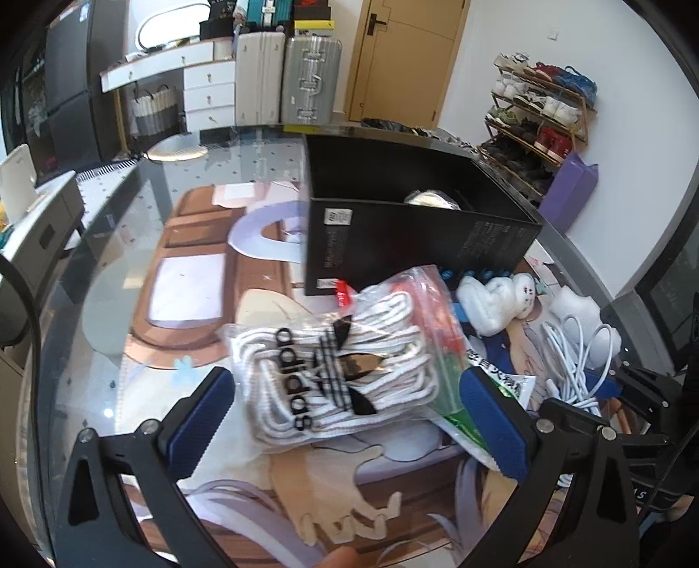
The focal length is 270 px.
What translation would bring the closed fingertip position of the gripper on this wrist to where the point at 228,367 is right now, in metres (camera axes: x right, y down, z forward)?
(-0.068, 0.009, 0.008)

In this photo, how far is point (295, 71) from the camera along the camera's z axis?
1.232 meters

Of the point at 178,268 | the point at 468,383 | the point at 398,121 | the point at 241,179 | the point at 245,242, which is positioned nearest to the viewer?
the point at 468,383

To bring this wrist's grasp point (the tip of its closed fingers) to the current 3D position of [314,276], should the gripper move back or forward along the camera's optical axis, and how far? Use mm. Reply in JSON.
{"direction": "forward", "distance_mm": 36}

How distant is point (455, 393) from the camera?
124 mm

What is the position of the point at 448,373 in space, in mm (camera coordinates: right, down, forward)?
(51, 42, 124)

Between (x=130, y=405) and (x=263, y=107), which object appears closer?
(x=130, y=405)

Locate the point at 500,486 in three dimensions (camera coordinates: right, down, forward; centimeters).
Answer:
(9.1, 11.7, 10.8)

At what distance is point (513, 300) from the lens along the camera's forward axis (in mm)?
169

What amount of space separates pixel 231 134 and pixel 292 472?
1.677 feet

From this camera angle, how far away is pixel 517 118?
47.03 inches

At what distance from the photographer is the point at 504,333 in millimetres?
187

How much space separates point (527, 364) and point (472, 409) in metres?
0.117

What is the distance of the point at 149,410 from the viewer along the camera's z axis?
0.109m

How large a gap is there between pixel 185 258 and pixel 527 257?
355 mm

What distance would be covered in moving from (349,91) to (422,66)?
28.28 inches

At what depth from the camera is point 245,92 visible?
1.264m

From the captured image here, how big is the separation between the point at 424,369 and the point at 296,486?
0.085 m

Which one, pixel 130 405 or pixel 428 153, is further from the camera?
pixel 428 153

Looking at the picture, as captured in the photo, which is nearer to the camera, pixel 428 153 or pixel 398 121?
pixel 428 153

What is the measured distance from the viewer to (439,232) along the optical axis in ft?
0.510

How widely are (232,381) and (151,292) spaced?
117mm

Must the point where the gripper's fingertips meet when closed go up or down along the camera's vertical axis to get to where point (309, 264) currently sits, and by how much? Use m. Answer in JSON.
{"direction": "up", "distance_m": 0.050}

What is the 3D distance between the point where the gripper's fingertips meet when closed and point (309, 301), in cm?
6.1

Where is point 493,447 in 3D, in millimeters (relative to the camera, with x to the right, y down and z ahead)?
(52, 56, 74)

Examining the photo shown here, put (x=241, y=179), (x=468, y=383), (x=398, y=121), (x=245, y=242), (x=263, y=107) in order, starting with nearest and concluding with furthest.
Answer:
(x=468, y=383) → (x=245, y=242) → (x=241, y=179) → (x=263, y=107) → (x=398, y=121)

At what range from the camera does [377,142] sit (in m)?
0.213
